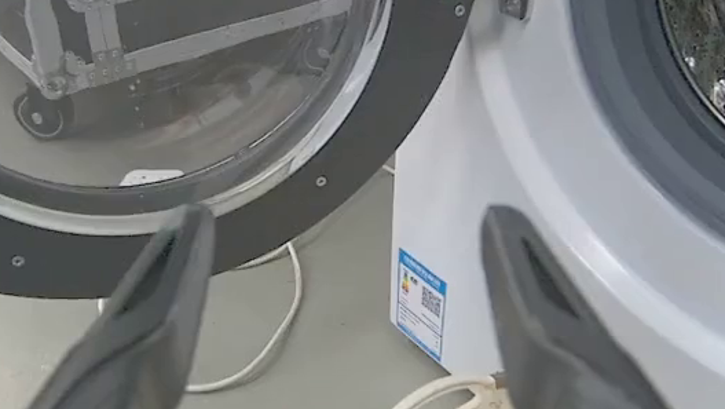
### Looking at this photo, what's the depth of the spot at (13, 259)? Use a full sentence.
In camera coordinates, the spot at (13, 259) has a depth of 42.0 centimetres.

### In this picture, how far from the camera is the spot at (284, 15)? Use a full sentence.
Along the camera's viewing axis, the spot at (284, 15) is 36.7 centimetres out.

### What's the distance from my viewpoint to the spot at (358, 30)? Use a full sentence.
The depth of the spot at (358, 30) is 36.9 centimetres.

### Estimate the distance that separates the spot at (464, 333) and the spot at (354, 47). Use a full sentence.
The estimated distance from the spot at (354, 47) to the spot at (464, 333) is 36.6 centimetres.

### Which is the closer of the two, the spot at (354, 47) or the spot at (356, 245)? Use a full sentence.
Of the spot at (354, 47) and the spot at (356, 245), the camera is closer to the spot at (354, 47).

### depth from camera for the spot at (284, 201)
Use a full sentence.
Along the camera's viewing axis, the spot at (284, 201) is 47.4 centimetres out.

